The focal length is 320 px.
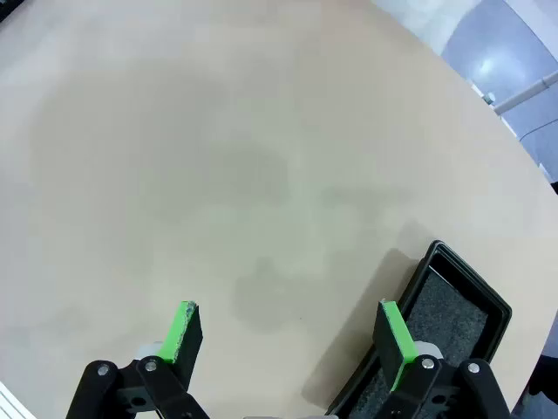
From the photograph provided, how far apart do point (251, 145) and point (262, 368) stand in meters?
0.184

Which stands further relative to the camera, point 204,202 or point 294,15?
point 294,15

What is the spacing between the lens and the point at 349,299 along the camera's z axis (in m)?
0.252

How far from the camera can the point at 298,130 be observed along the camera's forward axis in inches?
10.57

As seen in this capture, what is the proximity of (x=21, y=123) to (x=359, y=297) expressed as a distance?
36.2cm

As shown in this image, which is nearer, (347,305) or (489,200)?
(347,305)

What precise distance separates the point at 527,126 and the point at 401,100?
154.4 centimetres

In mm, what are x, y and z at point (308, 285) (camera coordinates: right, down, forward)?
(23, 56, 249)

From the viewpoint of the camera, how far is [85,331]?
0.696ft

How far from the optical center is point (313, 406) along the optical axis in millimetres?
233

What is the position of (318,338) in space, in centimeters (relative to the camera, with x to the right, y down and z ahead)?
(3.2, 10.0, 24.3)

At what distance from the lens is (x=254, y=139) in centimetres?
26.1

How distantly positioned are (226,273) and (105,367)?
0.513ft

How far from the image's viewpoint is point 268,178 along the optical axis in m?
0.257

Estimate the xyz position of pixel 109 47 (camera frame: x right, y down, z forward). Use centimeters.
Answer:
(-17.1, -16.9, 25.1)

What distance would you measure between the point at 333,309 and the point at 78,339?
0.217 m

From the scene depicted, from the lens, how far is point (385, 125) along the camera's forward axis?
0.284 m

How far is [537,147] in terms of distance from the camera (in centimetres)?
122.8

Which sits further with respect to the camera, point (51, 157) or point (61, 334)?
point (51, 157)

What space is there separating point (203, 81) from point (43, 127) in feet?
0.535

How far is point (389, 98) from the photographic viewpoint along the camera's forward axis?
0.291 meters
